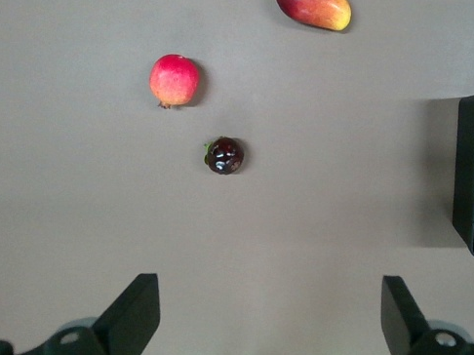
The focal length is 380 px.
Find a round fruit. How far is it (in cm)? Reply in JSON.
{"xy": [175, 75], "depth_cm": 57.0}
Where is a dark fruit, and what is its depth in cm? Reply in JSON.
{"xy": [224, 153], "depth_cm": 59.9}
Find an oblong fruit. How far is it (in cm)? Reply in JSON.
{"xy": [311, 1], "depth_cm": 55.3}
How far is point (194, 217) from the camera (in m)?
0.67
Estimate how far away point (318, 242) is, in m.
0.66
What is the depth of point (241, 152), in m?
0.62
